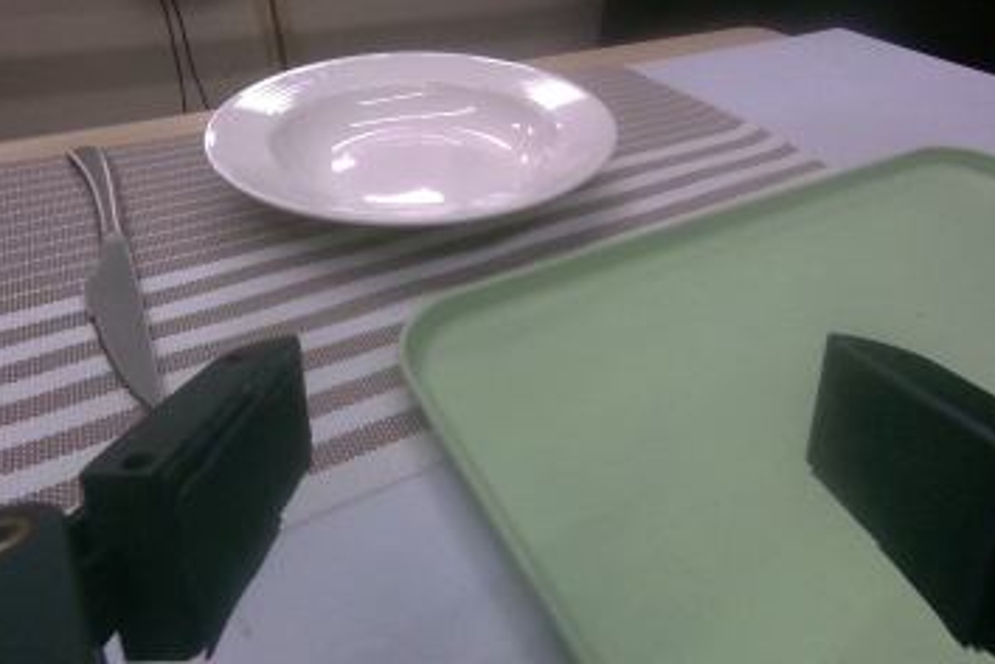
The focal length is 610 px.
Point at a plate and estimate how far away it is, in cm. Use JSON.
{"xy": [411, 128], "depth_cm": 37.5}
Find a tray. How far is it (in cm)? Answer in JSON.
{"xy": [749, 313], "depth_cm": 25.8}
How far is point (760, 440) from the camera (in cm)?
20.8
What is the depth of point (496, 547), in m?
0.178
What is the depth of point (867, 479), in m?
0.082
